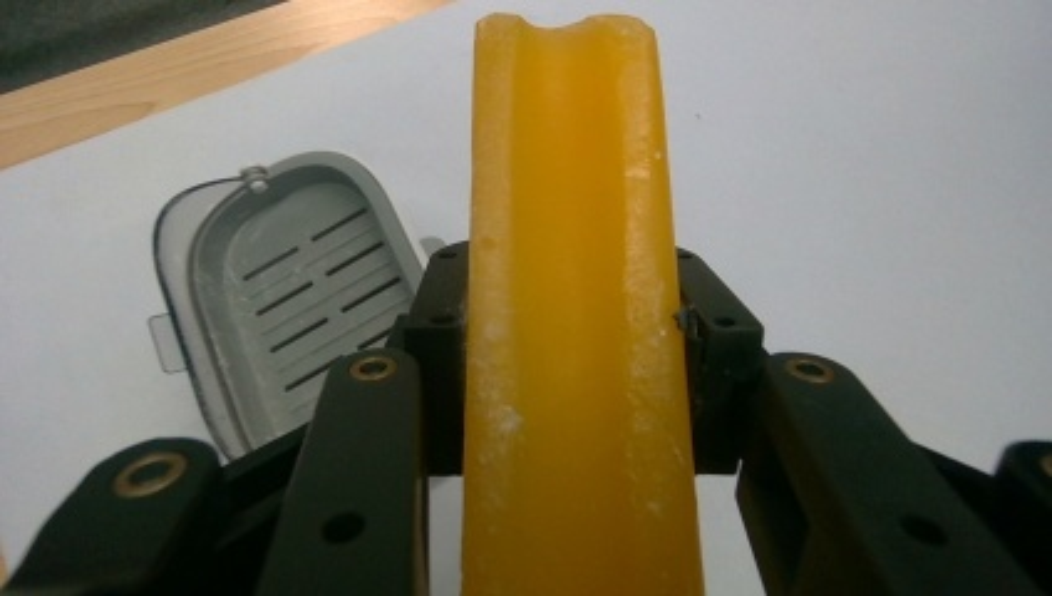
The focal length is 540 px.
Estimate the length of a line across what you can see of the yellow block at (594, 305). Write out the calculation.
True size ≈ 3.1 cm
Opposite edges: (470, 305), (678, 305)
Size in pixels = 678 - 470 = 208 px
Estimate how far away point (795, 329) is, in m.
0.258
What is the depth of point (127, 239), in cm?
23.8
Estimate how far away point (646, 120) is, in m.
0.089
